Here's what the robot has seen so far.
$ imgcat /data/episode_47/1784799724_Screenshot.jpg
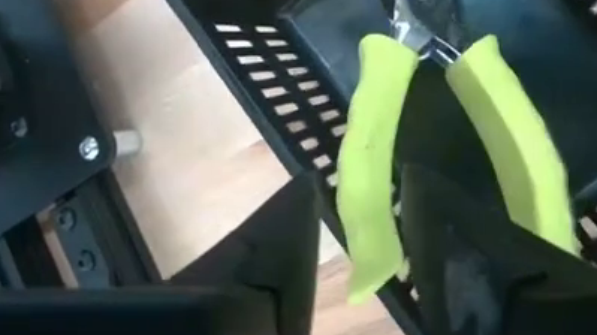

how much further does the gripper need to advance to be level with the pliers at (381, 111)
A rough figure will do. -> 0.03 meters
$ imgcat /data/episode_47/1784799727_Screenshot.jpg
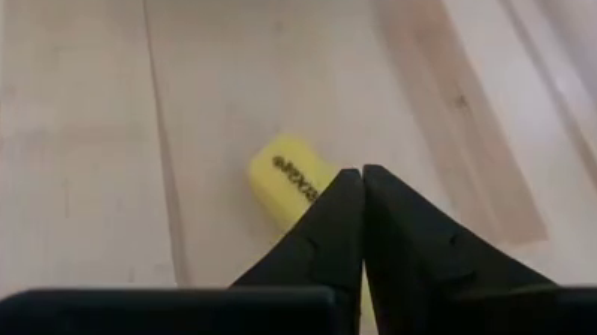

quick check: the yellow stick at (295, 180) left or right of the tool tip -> left
